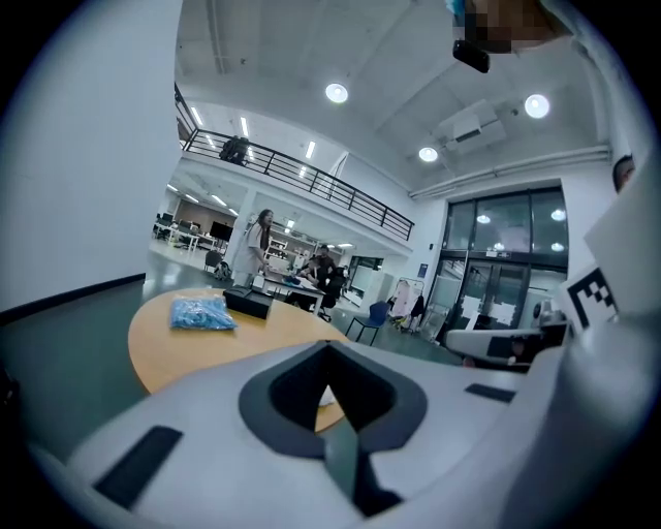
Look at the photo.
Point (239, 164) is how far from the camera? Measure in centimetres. 319.7
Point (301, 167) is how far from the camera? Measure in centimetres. 399.0
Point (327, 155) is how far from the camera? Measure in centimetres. 464.6
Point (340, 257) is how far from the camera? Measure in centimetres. 635.6
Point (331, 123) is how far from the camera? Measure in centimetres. 355.2
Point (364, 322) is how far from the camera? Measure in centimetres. 245.9
